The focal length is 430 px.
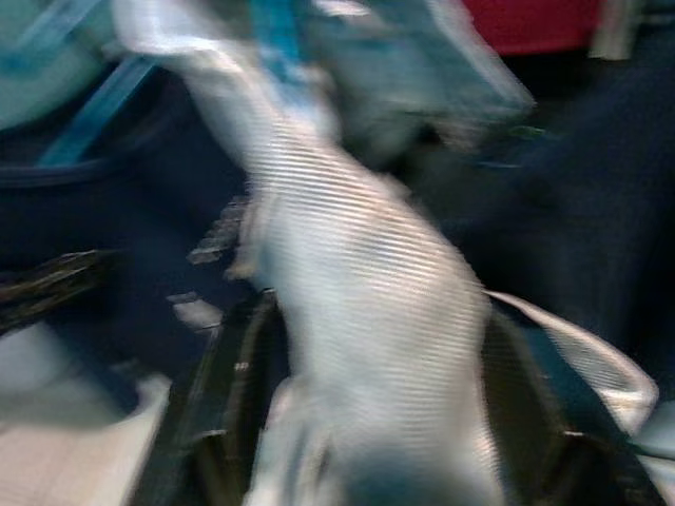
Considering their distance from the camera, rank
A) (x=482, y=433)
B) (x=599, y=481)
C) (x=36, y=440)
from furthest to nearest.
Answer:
(x=36, y=440) → (x=482, y=433) → (x=599, y=481)

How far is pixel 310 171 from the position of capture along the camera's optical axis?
0.078m

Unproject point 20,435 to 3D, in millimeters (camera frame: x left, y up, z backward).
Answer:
(658, -389, -885)

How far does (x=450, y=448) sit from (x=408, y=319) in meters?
0.030

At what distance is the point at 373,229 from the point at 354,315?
0.055 feet

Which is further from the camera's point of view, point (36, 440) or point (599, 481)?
point (36, 440)

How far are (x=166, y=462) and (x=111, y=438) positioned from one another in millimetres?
961

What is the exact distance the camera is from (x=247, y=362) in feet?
0.249

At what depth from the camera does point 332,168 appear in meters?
0.076

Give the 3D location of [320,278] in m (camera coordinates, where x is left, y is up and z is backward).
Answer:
(0.004, -0.006, -0.082)

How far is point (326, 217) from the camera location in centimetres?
7.7

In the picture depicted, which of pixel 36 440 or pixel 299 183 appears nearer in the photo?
pixel 299 183

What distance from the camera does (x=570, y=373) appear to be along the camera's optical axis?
0.242ft

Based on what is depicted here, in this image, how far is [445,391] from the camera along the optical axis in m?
0.083

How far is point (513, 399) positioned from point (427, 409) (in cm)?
1.6

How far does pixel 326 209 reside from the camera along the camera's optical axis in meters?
0.077

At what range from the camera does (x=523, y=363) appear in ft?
0.246

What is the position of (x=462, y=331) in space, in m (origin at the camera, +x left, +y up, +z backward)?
(-0.024, -0.016, -0.082)

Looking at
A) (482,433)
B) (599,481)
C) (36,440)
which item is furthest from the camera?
(36,440)

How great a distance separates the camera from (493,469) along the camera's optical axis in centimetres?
9.0

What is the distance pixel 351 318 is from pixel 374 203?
0.022m

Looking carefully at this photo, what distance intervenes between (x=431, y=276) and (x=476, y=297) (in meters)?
0.013
